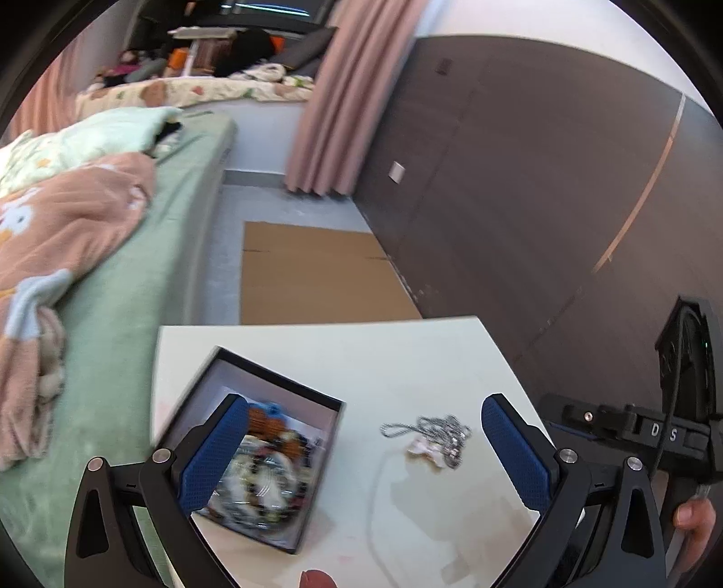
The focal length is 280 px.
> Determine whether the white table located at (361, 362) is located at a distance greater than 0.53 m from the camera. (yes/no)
no
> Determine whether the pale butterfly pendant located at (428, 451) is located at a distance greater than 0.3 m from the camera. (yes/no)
no
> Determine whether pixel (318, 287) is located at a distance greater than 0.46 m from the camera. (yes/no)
yes
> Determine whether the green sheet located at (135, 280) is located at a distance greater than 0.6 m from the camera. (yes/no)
no
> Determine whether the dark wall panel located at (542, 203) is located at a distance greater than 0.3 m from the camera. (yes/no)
yes
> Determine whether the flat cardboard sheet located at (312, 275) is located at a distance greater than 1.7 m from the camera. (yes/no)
no
